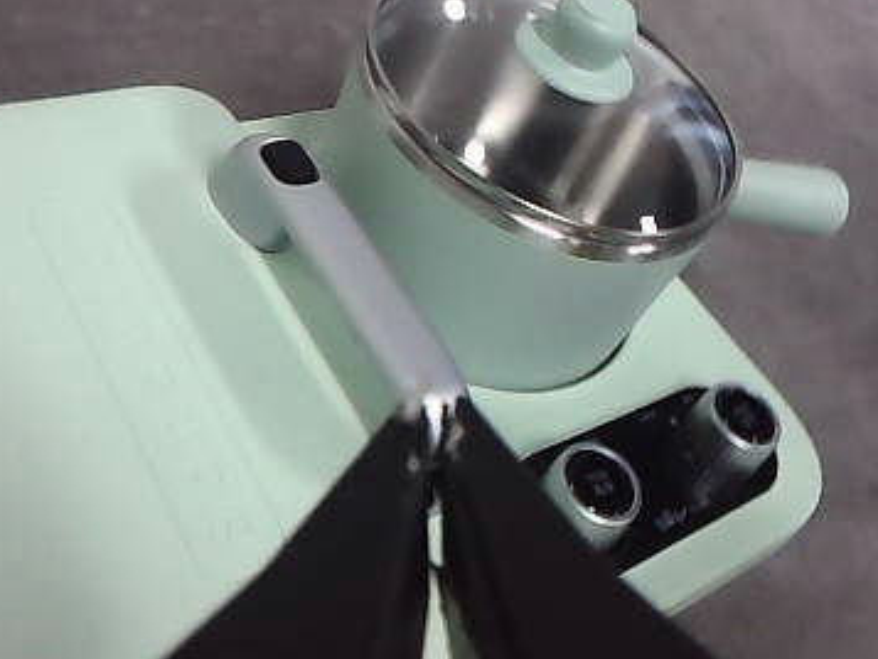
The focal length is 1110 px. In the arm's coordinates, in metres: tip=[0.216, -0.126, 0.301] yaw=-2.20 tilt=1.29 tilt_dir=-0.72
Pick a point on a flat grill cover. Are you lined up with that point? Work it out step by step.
Flat grill cover: at (50, 365)
Where the gripper would land if lowered straight down: below the image
Gap right in the image ≈ -0.064 m
Gap up in the image ≈ 0.150 m
Image right, in the arm's axes = (cos(yaw), sin(yaw)) = (cos(-2.20), sin(-2.20)) = (-0.589, -0.808)
Image up, in the arm's axes = (-sin(yaw), cos(yaw)) = (0.808, -0.589)
Move = gap right · image right + gap up · image up = -0.064 · (-0.589, -0.808) + 0.150 · (0.808, -0.589) = (0.159, -0.037) m
New position = tip + move = (0.216, -0.126) + (0.159, -0.037) = (0.375, -0.163) m
Length of the move = √(0.159² + (-0.037)²) = 0.163 m
Lined up (within 0.02 m)? 0.163 ≥ 0.02, so no
